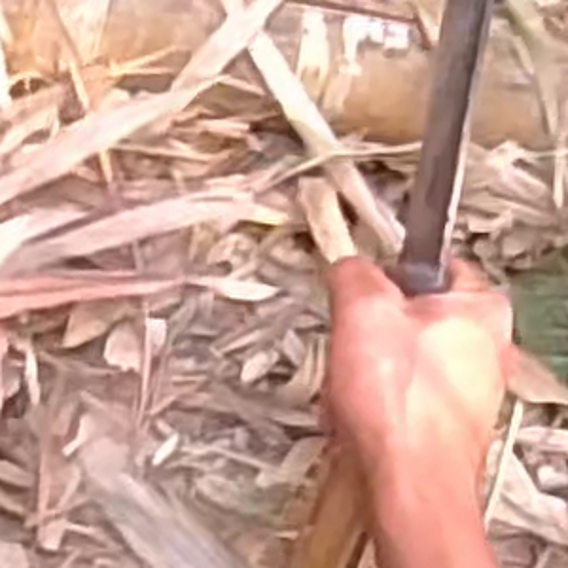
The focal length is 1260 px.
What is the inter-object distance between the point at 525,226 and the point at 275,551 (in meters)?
0.213

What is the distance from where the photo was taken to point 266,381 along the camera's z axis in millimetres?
644

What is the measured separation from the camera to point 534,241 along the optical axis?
0.665 m

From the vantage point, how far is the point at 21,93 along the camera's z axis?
1.982 ft

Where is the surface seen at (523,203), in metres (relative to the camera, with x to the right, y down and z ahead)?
(0.124, -0.042, 0.644)

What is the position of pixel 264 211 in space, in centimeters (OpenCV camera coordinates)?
(-1.0, -3.7, 63.4)

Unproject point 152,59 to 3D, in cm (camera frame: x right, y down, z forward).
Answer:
(-6.2, -10.7, 60.1)

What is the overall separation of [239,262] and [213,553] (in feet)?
0.469

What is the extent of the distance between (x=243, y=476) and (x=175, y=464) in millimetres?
37

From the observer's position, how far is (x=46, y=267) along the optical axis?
0.603 m

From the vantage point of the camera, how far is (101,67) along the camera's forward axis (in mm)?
603

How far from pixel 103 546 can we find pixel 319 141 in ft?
0.732

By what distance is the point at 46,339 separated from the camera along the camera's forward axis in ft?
1.990

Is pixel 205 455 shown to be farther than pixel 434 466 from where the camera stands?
Yes

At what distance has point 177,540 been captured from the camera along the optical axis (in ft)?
1.994

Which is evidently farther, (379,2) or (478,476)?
(379,2)

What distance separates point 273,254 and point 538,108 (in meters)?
0.157

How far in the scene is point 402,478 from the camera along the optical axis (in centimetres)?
46.0

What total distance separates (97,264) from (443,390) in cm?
20.7

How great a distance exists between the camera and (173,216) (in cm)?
61.0
